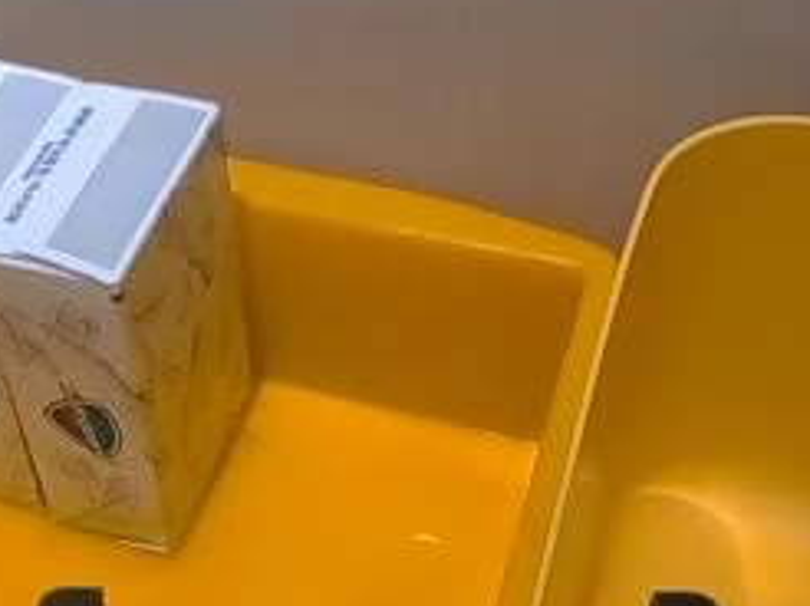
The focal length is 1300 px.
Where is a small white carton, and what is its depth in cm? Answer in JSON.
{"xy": [41, 228], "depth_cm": 27.0}
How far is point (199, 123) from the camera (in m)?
0.290
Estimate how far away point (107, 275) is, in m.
0.261
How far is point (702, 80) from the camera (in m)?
0.279
